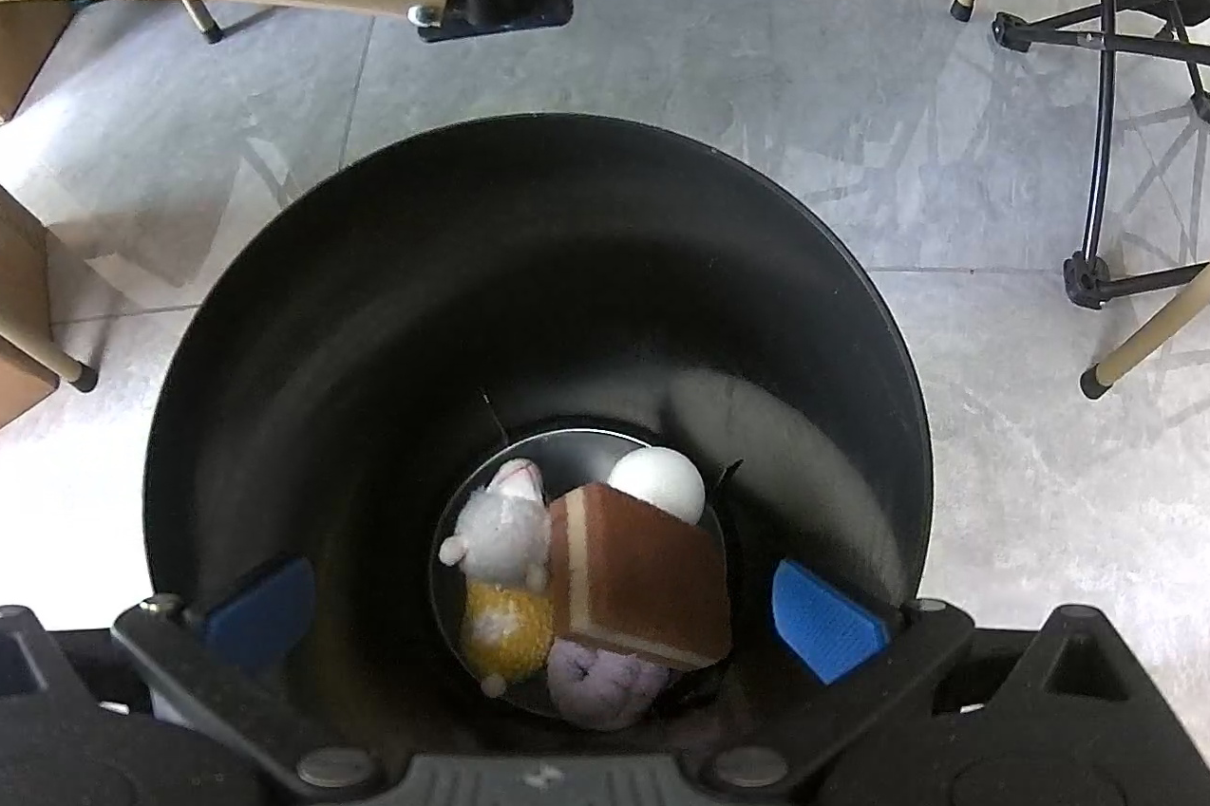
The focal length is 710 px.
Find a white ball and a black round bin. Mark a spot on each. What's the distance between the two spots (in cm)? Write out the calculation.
White ball: at (659, 483), depth ≈ 38.1 cm
Black round bin: at (317, 393), depth ≈ 24.9 cm
Gap across the image ≈ 15.3 cm
Depth gap = 38.1 − 24.9 = 13.2 cm
Straight-line distance = √(gap across the image² + depth gap²) = √(15.3² + 13.2²) = 20.2 cm
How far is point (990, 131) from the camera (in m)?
0.52
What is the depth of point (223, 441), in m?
0.21
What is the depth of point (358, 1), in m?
0.18
